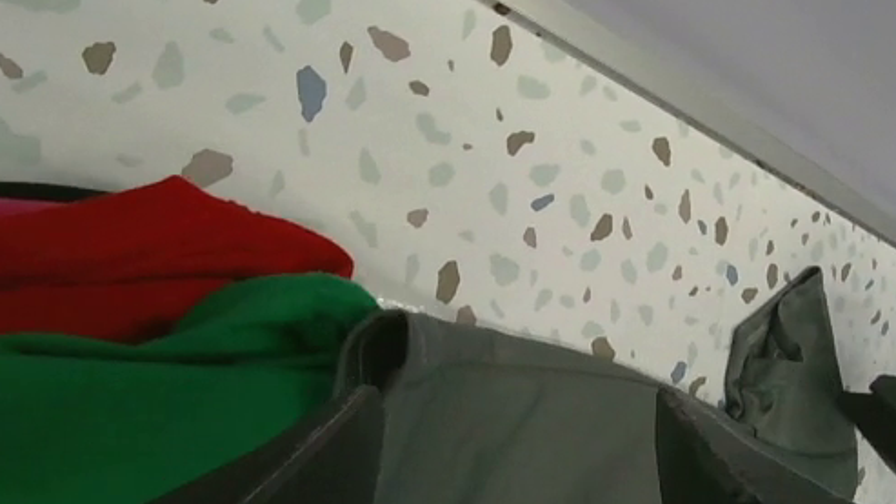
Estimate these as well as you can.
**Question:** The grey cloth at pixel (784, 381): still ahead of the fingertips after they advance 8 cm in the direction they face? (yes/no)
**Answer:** yes

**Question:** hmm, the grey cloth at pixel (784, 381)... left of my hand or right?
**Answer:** Going by the photo, right.

